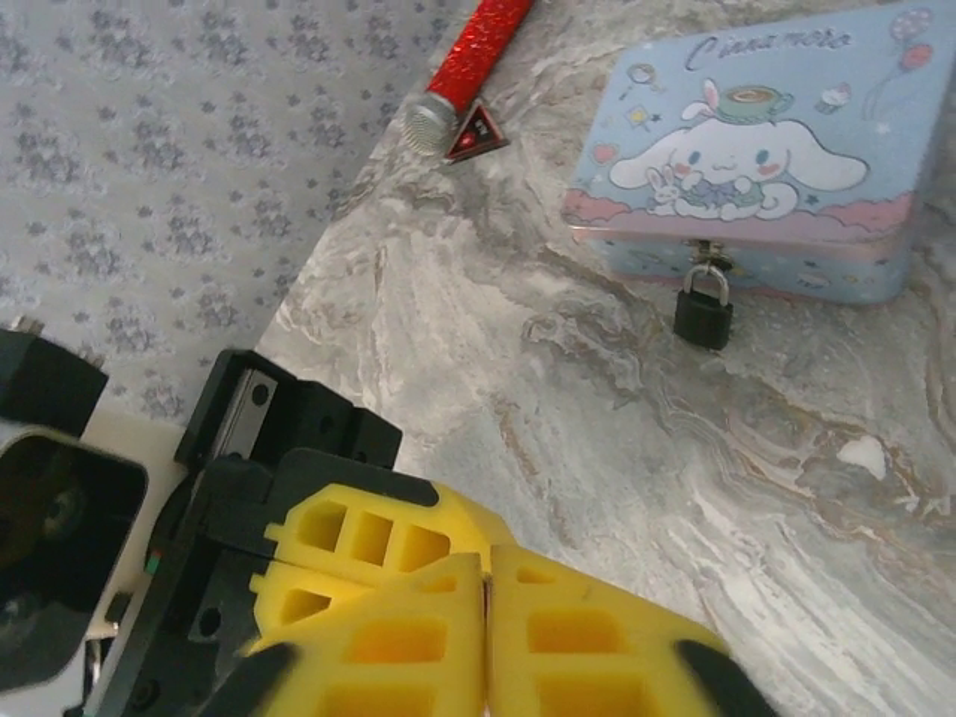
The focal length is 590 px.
<question>In a horizontally flipped copy of this photo, which side of the red glittery tube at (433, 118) would the padlock be on: left or right?</question>
<answer>left</answer>
<question>Reading this photo left to right like a line of text, which comes first, the padlock or the red glittery tube?</question>
<answer>the red glittery tube</answer>
<question>With depth measured from the camera, does `depth(the padlock) > depth(the red glittery tube)` hold?</question>
<answer>no</answer>
